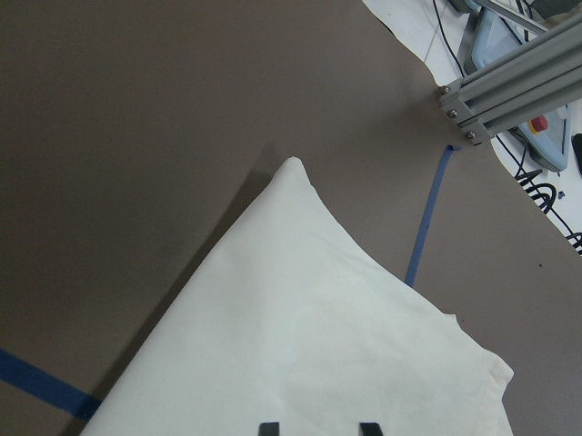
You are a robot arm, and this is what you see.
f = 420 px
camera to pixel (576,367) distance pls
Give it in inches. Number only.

18.7

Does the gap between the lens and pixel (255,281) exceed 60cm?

No

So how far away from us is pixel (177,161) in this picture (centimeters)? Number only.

25.2

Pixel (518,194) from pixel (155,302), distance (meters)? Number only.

0.443

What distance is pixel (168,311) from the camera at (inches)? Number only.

8.8

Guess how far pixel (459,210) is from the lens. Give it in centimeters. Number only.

41.6

